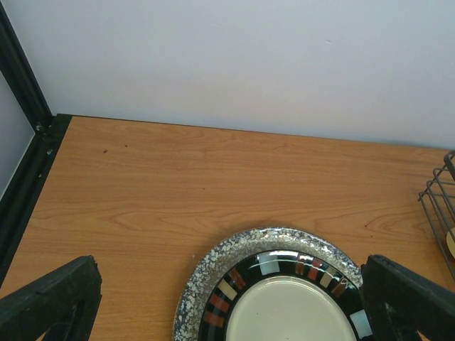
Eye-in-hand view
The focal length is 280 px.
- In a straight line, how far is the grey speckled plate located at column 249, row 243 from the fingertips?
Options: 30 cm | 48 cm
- 30 cm
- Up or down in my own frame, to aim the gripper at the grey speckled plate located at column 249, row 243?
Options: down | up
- down
